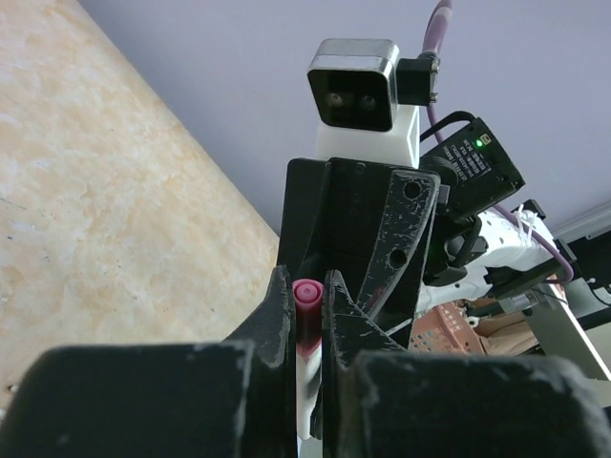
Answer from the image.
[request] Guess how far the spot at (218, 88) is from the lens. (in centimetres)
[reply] 70.3 cm
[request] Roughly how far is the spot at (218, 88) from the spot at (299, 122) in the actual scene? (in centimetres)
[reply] 16.6 cm
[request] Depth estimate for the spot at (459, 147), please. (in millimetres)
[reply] 248 mm
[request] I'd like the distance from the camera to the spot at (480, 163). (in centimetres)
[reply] 24.0 cm
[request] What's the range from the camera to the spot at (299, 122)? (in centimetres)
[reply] 71.8 cm
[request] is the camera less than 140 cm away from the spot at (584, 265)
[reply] yes
